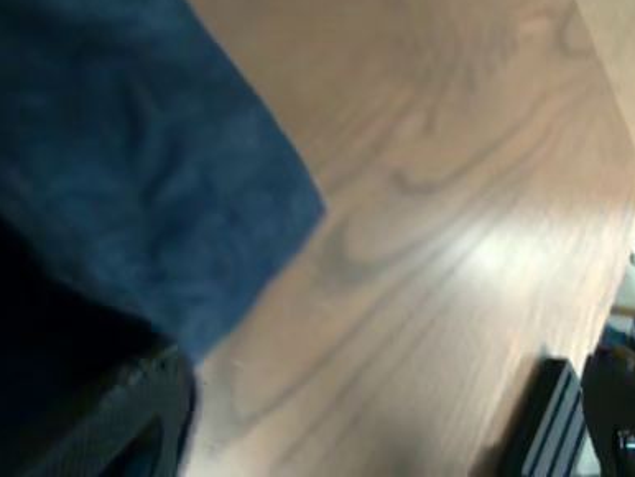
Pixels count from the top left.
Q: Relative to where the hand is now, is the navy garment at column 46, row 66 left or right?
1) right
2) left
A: 2) left
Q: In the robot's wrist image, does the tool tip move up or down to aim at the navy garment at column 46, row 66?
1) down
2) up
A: 2) up
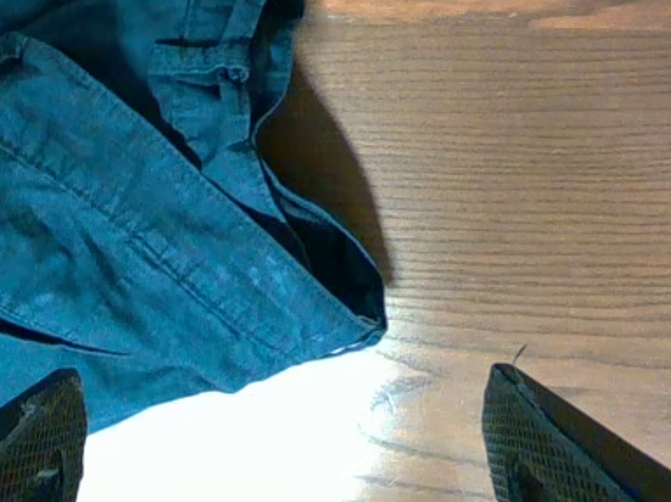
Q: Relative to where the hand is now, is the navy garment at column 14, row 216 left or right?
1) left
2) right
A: 1) left
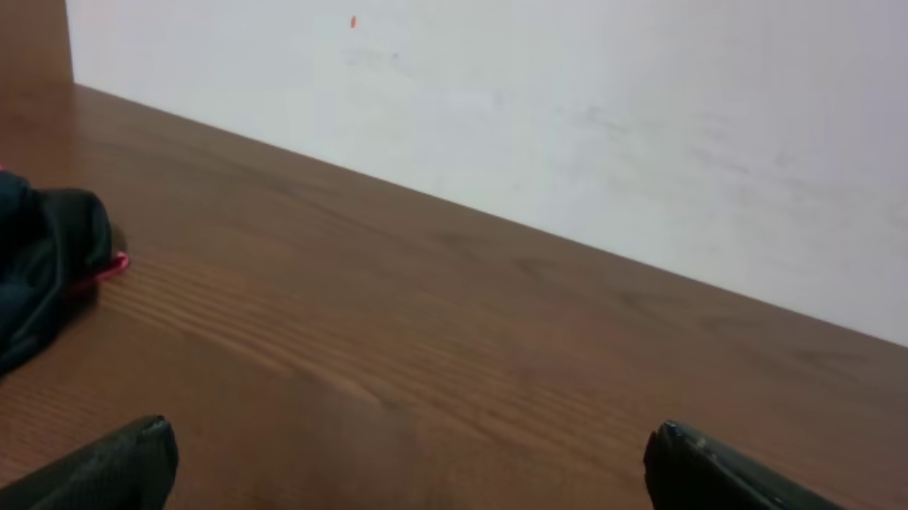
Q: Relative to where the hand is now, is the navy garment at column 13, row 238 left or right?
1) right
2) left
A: 2) left
